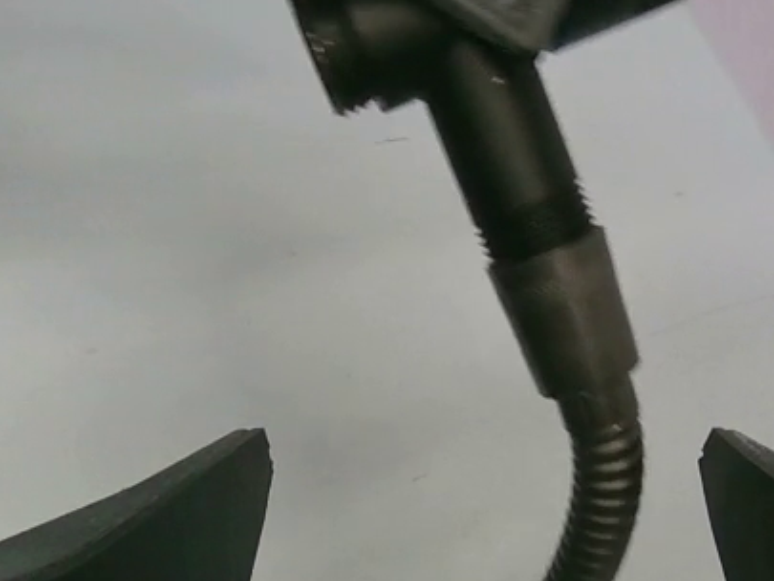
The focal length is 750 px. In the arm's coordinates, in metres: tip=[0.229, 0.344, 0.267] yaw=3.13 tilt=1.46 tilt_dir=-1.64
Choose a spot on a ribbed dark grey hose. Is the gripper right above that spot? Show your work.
Ribbed dark grey hose: pixel (587, 549)
Going straight down, the gripper lands at: (484, 445)
Gap right in the picture ≈ 0.015 m
Gap up in the picture ≈ -0.023 m
Picture right, in the arm's axes = (cos(yaw), sin(yaw)) = (cos(3.13), sin(3.13)) = (-1.000, 0.012)
Picture up, in the arm's axes = (-sin(yaw), cos(yaw)) = (-0.012, -1.000)
Move = gap right × picture right + gap up × picture up = 0.015 × (-1.000, 0.012) + (-0.023) × (-0.012, -1.000) = (-0.015, 0.023) m
Goal = tip + move = (0.229, 0.344) + (-0.015, 0.023) = (0.214, 0.367) m
Length of the move = √((-0.015)² + 0.023²) = 0.027 m
Lined up (within 0.02 m)? 0.027 ≥ 0.02, so no
